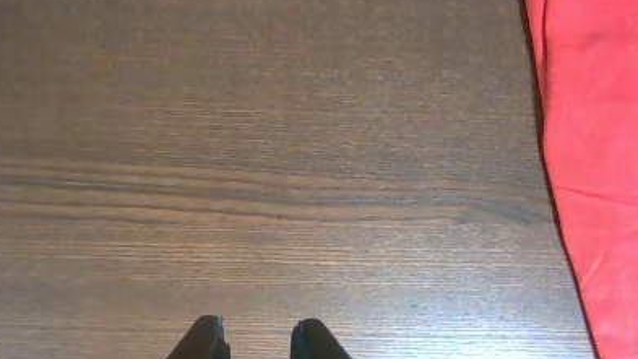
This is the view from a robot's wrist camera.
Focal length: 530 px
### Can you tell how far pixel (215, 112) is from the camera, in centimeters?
33 centimeters.

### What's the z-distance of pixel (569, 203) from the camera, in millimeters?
354 millimeters.

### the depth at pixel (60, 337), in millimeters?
319 millimeters.

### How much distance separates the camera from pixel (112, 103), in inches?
13 inches.

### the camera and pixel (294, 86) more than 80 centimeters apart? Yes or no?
No.

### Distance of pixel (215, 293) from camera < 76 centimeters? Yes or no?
Yes.

